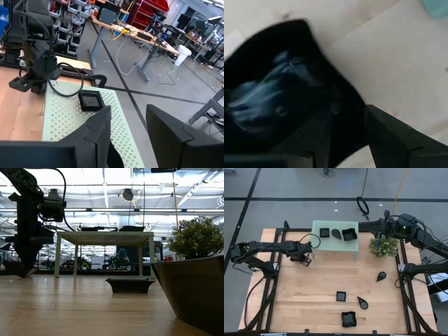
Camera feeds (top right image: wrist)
- Could you estimate how far the black curved-rim square dish at 250,105 is from the fingertips of the gripper?
[A] 0.069 m [B] 0.118 m
- [A]
